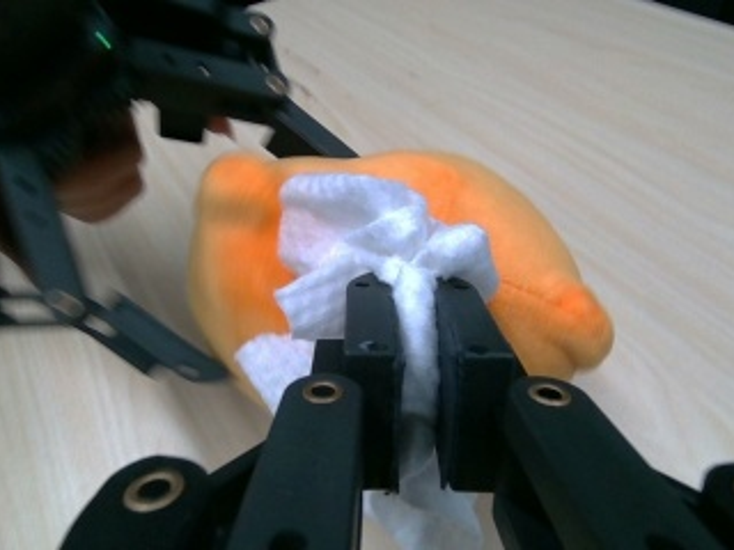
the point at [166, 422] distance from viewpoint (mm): 212
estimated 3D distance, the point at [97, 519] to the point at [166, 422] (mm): 176
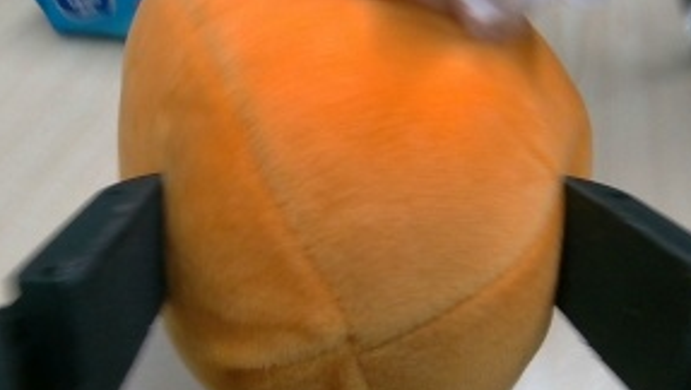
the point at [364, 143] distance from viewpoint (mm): 69
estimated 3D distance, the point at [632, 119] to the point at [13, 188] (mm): 280
